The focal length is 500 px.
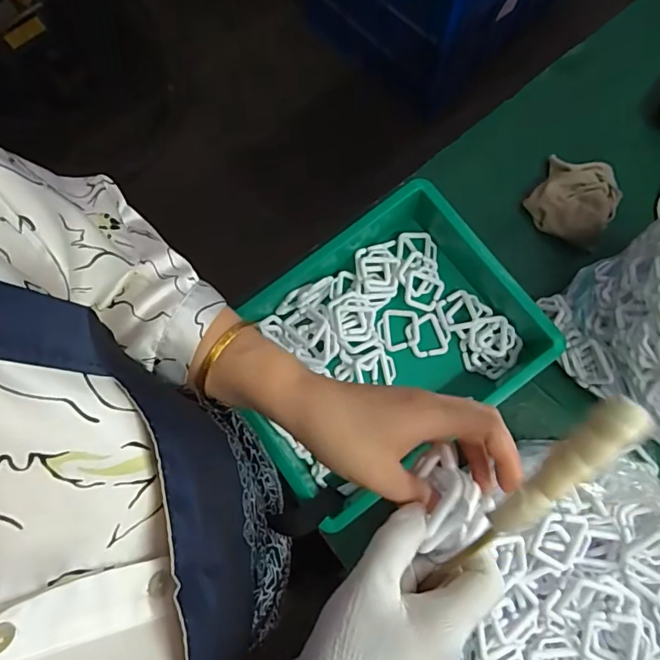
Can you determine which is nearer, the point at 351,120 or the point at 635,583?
the point at 635,583

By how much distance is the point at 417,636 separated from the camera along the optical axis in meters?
0.268

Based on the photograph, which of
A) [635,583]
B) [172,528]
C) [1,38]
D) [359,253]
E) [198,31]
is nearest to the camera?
[172,528]

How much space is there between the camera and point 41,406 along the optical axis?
8.17 inches

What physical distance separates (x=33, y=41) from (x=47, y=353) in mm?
1550

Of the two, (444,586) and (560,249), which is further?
(560,249)

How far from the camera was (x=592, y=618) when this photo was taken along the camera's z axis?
45.5cm

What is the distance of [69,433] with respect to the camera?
0.214 meters

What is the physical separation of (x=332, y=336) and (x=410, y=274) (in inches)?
5.09

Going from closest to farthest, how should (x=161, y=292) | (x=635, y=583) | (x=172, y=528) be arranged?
1. (x=172, y=528)
2. (x=161, y=292)
3. (x=635, y=583)

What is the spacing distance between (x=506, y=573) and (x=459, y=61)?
1426 mm

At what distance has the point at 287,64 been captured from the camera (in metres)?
1.705

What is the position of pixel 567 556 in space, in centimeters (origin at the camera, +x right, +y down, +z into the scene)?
(22.0, 21.1, 46.5)

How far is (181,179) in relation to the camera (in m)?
1.781

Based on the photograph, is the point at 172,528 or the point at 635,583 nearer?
the point at 172,528

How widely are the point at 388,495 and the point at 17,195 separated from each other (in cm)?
26.1

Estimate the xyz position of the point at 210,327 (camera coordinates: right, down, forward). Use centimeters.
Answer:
(-8.2, -0.2, 34.4)

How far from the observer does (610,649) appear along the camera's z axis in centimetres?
46.3

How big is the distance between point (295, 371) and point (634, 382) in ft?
1.261

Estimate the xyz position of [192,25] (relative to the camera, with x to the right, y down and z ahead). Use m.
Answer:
(-0.441, -0.980, 1.611)

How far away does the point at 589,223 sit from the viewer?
2.129 ft

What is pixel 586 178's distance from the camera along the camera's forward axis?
2.162 feet

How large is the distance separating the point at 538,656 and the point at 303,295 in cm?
43.5
